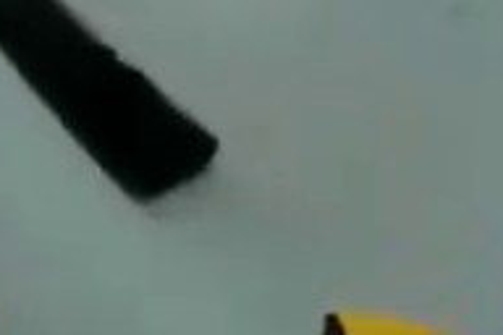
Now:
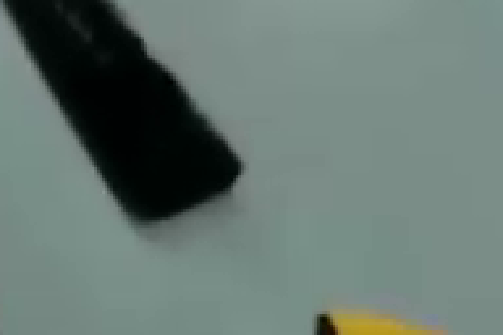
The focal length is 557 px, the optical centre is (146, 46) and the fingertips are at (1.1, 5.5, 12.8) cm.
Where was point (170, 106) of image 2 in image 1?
[146, 101]
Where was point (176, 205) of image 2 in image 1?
[167, 182]
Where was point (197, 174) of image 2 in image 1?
[181, 155]
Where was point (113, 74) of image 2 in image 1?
[93, 79]
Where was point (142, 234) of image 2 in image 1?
[140, 212]
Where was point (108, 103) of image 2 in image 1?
[92, 102]
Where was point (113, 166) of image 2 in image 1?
[105, 153]
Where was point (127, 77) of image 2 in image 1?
[105, 80]
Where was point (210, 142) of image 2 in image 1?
[187, 127]
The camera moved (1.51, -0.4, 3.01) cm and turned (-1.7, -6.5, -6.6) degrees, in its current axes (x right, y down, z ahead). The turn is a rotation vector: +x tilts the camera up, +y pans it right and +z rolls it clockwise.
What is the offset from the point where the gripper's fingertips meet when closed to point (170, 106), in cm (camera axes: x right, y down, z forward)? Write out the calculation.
Match in image 1: (146, 101)
Lens distortion: small
Corrected for the turn = (146, 101) rotated by (1.7, 6.5, 6.6) degrees = (204, 88)
Disparity in x = 204 - 170 = 34 px
Pixels from centre = 204 - 146 = 58 px
Depth = (focal length * move right - pixels from centre * move ahead) / disparity = (557 * 1.51 - 58 * 3.01) / 34 = (841.07 - 174.58) / 34 = 666.49 / 34 = 19.6 cm
Right of the camera = (x - centre x) * depth / focal length = (170 - 146) * 19.6 / 557 = 0.8 cm
Down from the camera = (y - centre y) * depth / focal length = (106 - 46) * 19.6 / 557 = 2.1 cm
From the fingertips = (right, down, depth) - fingertips = (0.8, 2.1, 19.6) - (1.1, 5.5, 12.8) = (-0.3, -3.4, 6.8) cm
Between the fingers? no
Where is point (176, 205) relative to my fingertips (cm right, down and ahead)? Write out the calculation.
Match in image 1: (167, 182)
Lens distortion: small
Corrected for the turn = (167, 182) rotated by (1.7, 6.5, 6.6) degrees = (215, 171)
Disparity in x = 215 - 176 = 39 px
Pixels from centre = 215 - 146 = 69 px
Depth = (focal length * move right - pixels from centre * move ahead) / disparity = (557 * 1.51 - 69 * 3.01) / 39 = (841.07 - 207.69) / 39 = 633.38 / 39 = 16.2 cm
Right of the camera: about 0.9 cm
Down from the camera: about 4.8 cm
From the fingertips = (right, down, depth) - fingertips = (0.9, 4.8, 16.2) - (1.1, 5.5, 12.8) = (-0.2, -0.7, 3.4) cm
Between the fingers? no
